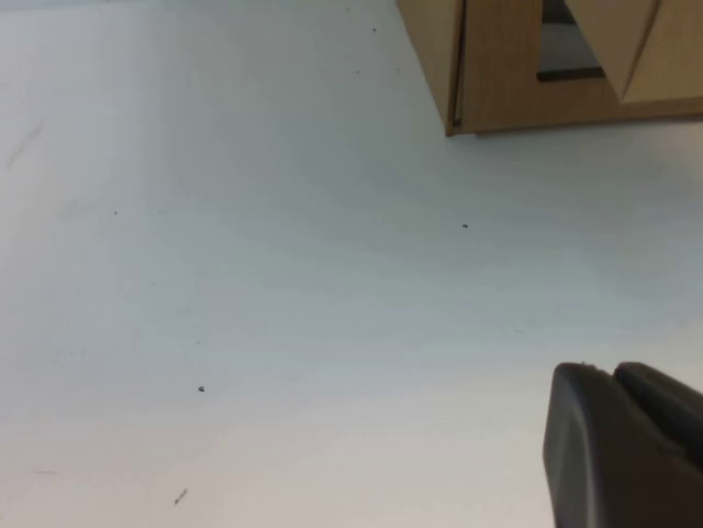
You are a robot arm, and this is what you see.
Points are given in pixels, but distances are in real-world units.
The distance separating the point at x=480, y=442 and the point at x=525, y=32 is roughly 0.248 m.
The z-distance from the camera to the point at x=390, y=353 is 0.294 m.
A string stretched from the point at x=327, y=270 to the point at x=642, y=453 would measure 0.258 m.
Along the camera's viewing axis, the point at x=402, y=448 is 0.257 m out.
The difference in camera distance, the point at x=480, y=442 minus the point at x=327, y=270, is -0.080 m.
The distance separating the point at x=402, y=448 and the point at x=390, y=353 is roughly 0.049 m.
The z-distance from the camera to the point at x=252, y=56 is 0.541 m.
